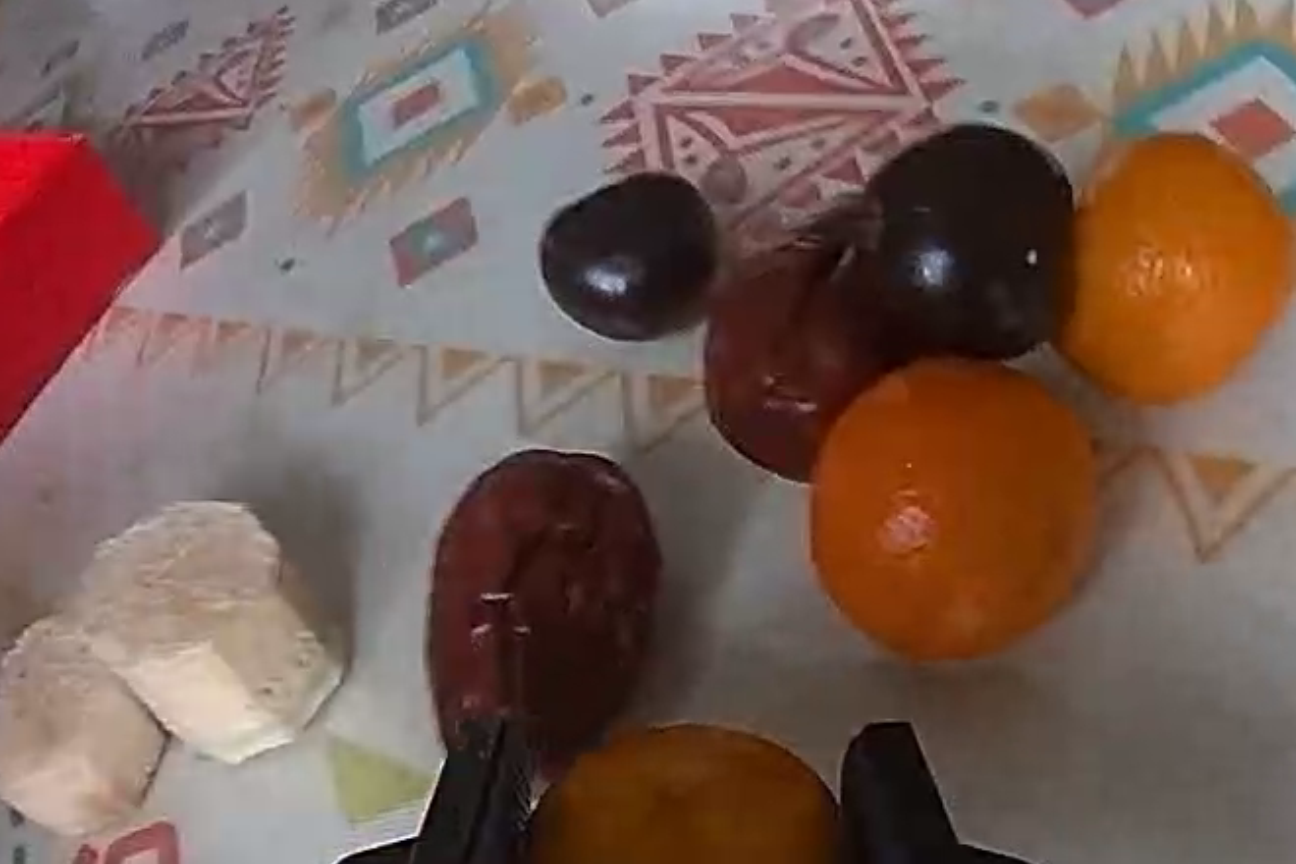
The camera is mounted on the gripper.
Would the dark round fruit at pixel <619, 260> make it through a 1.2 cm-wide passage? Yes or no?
No.

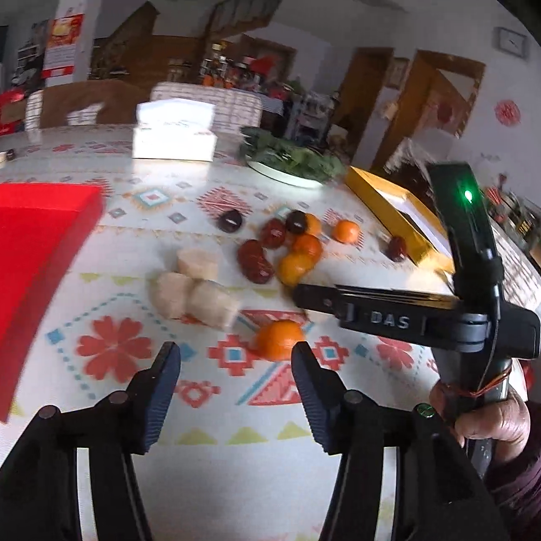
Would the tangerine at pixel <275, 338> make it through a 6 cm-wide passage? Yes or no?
Yes.

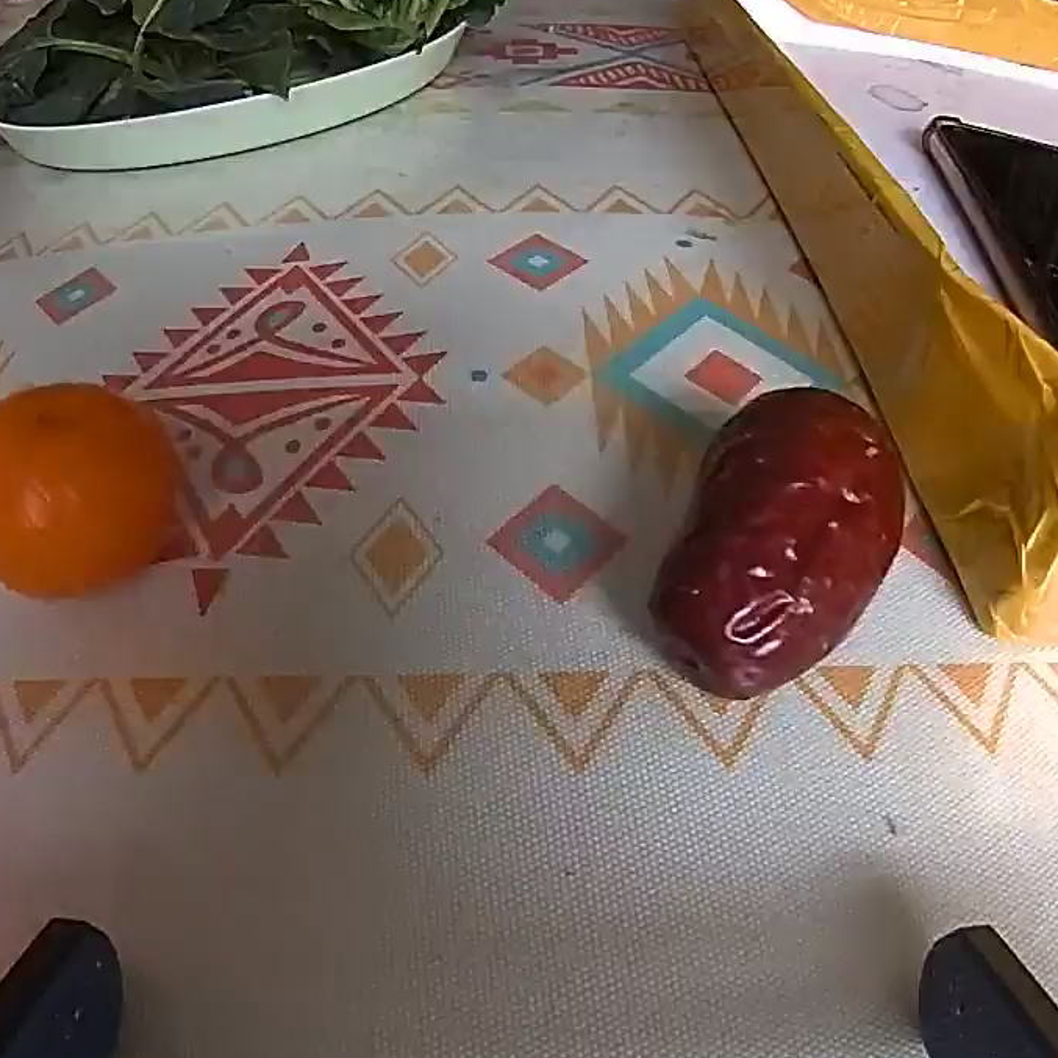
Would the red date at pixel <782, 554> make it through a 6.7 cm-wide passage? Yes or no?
Yes.

